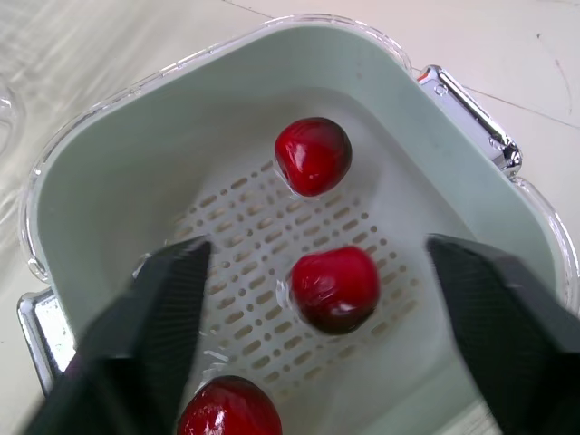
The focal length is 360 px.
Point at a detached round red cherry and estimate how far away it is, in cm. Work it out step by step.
Pixel: (313, 147)
Opposite edges: (298, 120), (331, 187)
Span in pixels = √((331 − 298)² + (187 − 120)²) = 75 px
Real span ≈ 3.3 cm
Depth = focal length × real span ÷ span in pixels = 360 × 3.3 ÷ 75 = 15.8 cm
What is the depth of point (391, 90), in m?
0.142
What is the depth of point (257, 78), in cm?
15.0
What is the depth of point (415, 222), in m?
0.172
